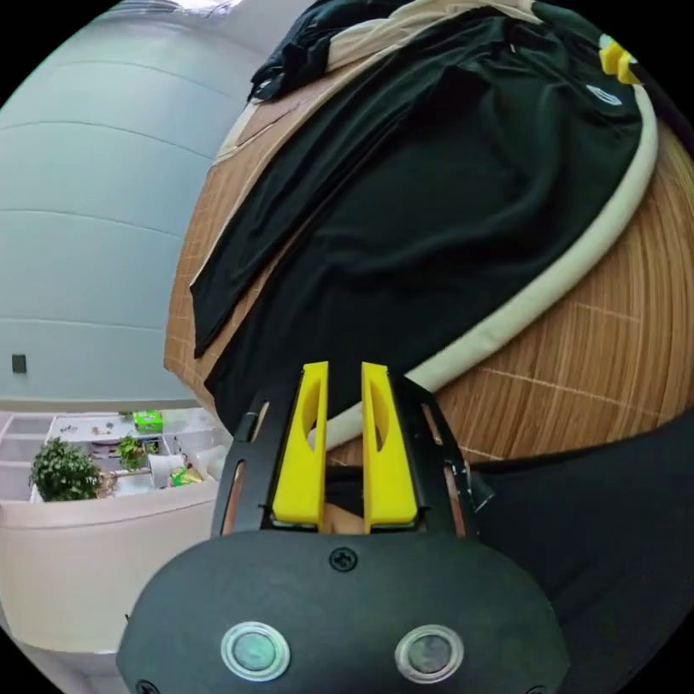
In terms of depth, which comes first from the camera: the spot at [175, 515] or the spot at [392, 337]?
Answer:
the spot at [392, 337]
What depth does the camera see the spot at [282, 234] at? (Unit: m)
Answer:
~0.393 m
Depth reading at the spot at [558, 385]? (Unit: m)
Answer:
~0.162 m
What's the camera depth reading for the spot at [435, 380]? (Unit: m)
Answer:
~0.220 m
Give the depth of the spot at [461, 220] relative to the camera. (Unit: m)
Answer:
~0.217 m
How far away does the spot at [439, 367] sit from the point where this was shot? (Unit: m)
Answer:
~0.219 m
